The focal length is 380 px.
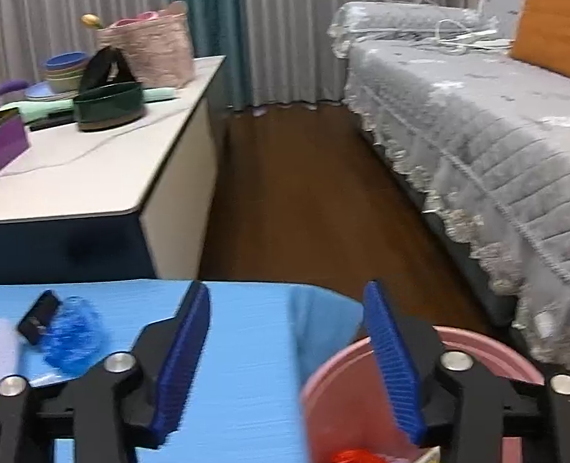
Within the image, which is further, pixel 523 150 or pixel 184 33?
pixel 184 33

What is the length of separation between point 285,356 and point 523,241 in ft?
1.36

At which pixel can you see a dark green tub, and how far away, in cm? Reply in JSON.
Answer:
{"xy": [110, 106], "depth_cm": 57.9}

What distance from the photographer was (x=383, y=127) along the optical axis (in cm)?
114.0

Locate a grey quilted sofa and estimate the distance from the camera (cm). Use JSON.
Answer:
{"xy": [567, 162], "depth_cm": 39.5}

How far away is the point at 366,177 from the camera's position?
4.252 ft

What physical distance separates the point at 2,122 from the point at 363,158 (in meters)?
1.23

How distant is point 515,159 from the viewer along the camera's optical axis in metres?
0.51

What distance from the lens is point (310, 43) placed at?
1.94m

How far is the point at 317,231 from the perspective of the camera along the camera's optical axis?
3.425 ft

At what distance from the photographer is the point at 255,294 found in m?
0.39

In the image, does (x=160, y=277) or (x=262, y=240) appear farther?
(x=262, y=240)

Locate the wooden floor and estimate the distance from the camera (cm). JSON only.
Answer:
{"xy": [306, 187], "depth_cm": 126.7}

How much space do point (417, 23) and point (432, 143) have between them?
3.173 ft

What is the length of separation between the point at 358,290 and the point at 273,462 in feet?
2.05

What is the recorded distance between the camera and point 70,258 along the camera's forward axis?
1.234 feet

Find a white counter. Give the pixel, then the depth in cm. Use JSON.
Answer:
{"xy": [88, 175], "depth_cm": 43.0}

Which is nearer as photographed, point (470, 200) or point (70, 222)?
point (70, 222)

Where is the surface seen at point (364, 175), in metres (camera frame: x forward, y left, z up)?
(1.308, -0.280, 0.193)

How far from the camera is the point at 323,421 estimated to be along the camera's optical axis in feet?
1.19

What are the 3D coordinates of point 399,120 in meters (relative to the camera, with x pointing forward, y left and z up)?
(0.983, -0.314, 0.300)
